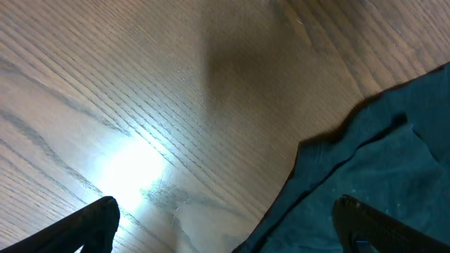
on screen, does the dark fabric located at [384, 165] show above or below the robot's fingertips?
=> The dark fabric located at [384, 165] appears above the robot's fingertips in the shot.
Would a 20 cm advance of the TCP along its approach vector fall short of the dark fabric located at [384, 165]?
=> Nope.
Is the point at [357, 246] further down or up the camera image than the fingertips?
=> In the camera image, the point at [357, 246] appears further down.
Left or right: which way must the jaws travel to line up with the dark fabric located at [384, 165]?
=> Looks like right.
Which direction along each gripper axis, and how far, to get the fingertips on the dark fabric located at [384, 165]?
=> Shift 18.0 cm right, 8.0 cm down and 14.1 cm forward.
